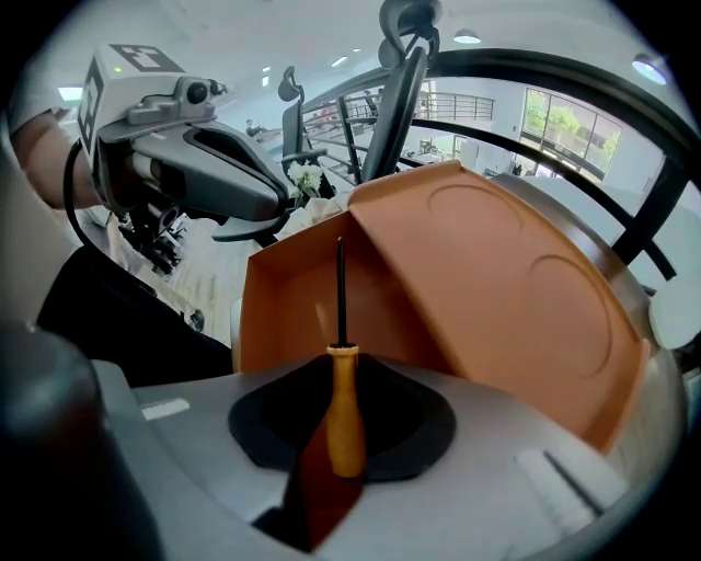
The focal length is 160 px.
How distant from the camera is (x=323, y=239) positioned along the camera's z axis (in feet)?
0.564

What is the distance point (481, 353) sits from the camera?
0.066 m

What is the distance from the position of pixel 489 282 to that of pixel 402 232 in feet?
0.222

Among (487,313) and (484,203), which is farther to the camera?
(484,203)

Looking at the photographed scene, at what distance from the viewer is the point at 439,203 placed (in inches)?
4.98

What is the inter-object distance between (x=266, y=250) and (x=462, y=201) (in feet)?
0.644

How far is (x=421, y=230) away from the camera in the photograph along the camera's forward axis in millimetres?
116

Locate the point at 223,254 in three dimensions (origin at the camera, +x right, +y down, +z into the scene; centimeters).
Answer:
(-157.5, -27.2, 183.5)

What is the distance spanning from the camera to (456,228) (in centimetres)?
10.9

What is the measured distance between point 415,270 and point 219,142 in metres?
0.176

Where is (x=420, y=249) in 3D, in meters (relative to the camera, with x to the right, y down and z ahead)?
(0.050, -0.018, 0.108)

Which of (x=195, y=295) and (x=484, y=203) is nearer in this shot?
(x=484, y=203)

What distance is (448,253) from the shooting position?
100 millimetres

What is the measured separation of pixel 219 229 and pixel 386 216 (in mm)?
485

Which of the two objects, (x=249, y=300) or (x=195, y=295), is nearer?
(x=249, y=300)

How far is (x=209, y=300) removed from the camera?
144.5 centimetres

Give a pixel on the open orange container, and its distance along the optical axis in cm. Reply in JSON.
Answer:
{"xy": [288, 302], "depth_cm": 17.4}

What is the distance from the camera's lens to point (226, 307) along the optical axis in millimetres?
1363

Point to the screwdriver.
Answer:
(346, 400)
